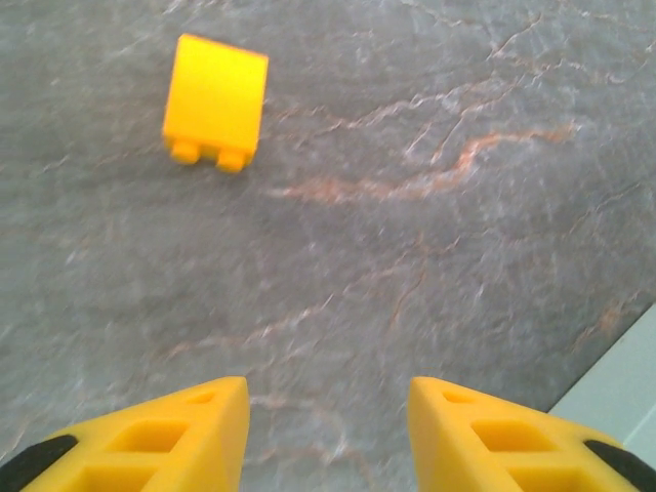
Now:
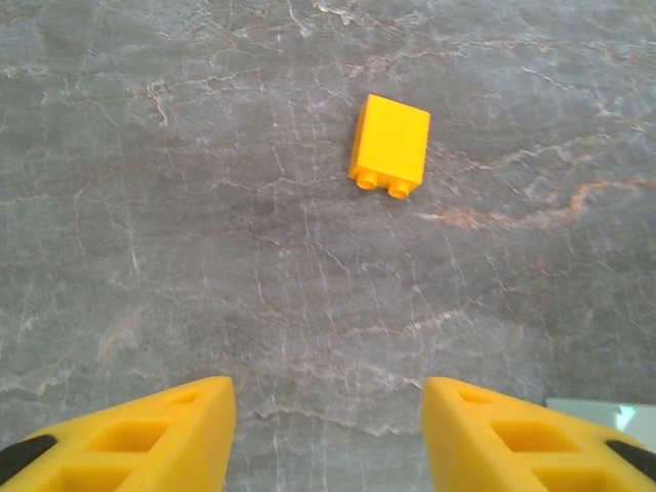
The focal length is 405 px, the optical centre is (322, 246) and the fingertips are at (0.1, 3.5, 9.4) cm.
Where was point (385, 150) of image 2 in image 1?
[204, 109]
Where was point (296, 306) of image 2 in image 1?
[96, 326]
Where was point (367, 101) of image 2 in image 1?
[177, 45]
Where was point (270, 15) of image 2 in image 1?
out of view
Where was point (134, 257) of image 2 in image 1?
out of view
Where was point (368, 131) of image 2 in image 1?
[179, 86]
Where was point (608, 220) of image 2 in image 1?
[501, 181]
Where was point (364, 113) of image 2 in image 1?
[174, 61]
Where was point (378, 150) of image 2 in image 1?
[195, 110]
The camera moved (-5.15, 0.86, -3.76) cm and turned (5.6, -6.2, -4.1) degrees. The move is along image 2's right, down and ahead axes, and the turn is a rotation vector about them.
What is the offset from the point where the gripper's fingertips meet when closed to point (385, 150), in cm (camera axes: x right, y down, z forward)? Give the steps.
Same point in image 1: (204, 109)
Lens distortion: small
Corrected for the turn = (204, 109) rotated by (-5.6, 6.2, 4.1) degrees = (261, 148)
Shift in x = 261 - 385 = -124 px
Pixels from centre = 261 - 322 = -61 px
Depth = (focal length × move right - pixels from centre × move ahead) / shift = (405 × (-5.15) - (-61) × (-3.76)) / (-124) = (-2085.75 - 229.36) / (-124) = -2315.11 / (-124) = 18.7 cm
Right of the camera = (x - centre x) × depth / focal length = (385 - 322) × 18.7 / 405 = 2.9 cm
Down from the camera = (y - centre y) × depth / focal length = (150 - 246) × 18.7 / 405 = -4.4 cm
Offset = (right, down, depth) - fingertips = (2.9, -4.4, 18.7) - (0.1, 3.5, 9.4) = (2.8, -7.9, 9.3) cm
Would closing now pinch that exact spot? no
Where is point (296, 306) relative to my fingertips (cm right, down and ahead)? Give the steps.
Same point in image 1: (96, 326)
Lens distortion: small
Corrected for the turn = (96, 326) rotated by (-5.6, 6.2, 4.1) degrees = (140, 348)
Shift in x = 140 - 296 = -156 px
Pixels from centre = 140 - 322 = -182 px
Depth = (focal length × move right - pixels from centre × move ahead) / shift = (405 × (-5.15) - (-182) × (-3.76)) / (-156) = (-2085.75 - 684.32) / (-156) = -2770.07 / (-156) = 17.8 cm
Right of the camera = (x - centre x) × depth / focal length = (296 - 322) × 17.8 / 405 = -1.1 cm
Down from the camera = (y - centre y) × depth / focal length = (306 - 246) × 17.8 / 405 = 2.6 cm
Offset = (right, down, depth) - fingertips = (-1.1, 2.6, 17.8) - (0.1, 3.5, 9.4) = (-1.2, -0.9, 8.4) cm
Would closing now pinch that exact spot? no
